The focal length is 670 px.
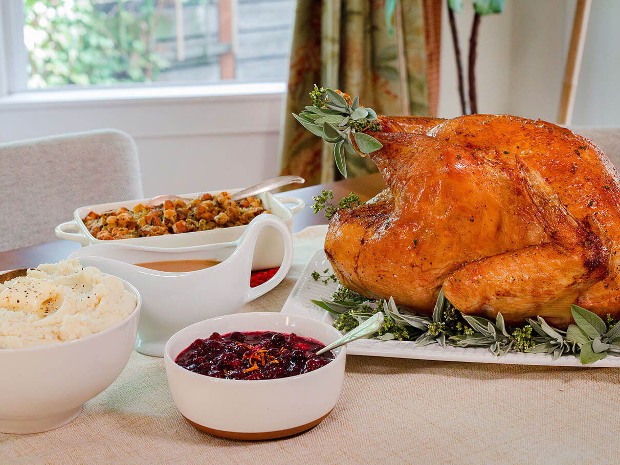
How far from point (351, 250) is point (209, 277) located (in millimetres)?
241

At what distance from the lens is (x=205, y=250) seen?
1.05 metres

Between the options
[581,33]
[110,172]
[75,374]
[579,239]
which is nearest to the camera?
[75,374]

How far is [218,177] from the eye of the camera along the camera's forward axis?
11.3 feet

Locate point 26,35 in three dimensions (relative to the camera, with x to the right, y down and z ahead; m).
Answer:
(-1.41, -0.98, 3.29)

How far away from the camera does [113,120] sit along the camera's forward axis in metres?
3.24

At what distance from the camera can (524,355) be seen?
913 millimetres

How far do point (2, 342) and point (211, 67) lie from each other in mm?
3036

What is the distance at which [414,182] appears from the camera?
1.03 metres

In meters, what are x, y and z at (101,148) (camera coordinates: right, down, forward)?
(-0.62, -0.25, 1.98)

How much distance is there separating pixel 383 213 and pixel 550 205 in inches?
10.2

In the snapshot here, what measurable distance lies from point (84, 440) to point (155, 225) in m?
0.56

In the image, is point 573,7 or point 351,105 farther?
point 573,7

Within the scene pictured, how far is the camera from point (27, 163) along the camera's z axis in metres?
1.86

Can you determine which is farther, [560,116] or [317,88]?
[560,116]

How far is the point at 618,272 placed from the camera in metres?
0.96

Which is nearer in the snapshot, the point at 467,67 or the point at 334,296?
the point at 334,296

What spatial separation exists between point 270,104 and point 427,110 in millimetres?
783

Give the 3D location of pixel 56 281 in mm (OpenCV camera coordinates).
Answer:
(-317, 61, 824)

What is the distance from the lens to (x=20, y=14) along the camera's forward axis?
10.7 feet

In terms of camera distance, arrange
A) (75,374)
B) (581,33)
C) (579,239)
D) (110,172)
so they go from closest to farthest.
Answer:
1. (75,374)
2. (579,239)
3. (110,172)
4. (581,33)

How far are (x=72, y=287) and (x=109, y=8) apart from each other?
2910 millimetres

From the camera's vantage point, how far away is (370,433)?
78 centimetres
